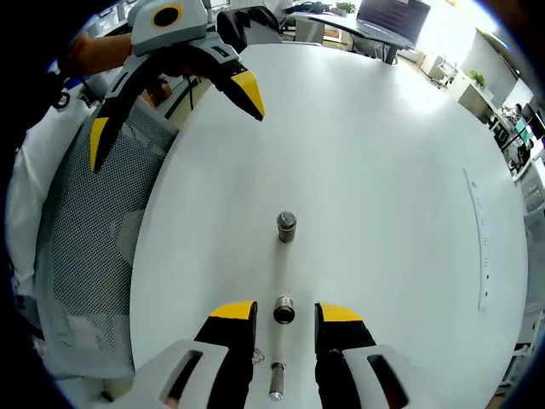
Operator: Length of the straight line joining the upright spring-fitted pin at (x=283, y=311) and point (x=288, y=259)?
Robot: Roughly 7cm.
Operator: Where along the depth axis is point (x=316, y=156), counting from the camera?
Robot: Roughly 22cm.
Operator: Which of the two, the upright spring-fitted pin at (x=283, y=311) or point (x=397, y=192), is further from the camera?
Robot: Point (x=397, y=192).
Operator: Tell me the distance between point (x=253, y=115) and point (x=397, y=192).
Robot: Roughly 20cm.
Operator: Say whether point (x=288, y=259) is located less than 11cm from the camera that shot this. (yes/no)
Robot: No.
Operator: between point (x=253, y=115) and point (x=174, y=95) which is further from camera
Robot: Point (x=174, y=95).
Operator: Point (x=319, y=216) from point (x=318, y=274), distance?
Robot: Roughly 6cm.
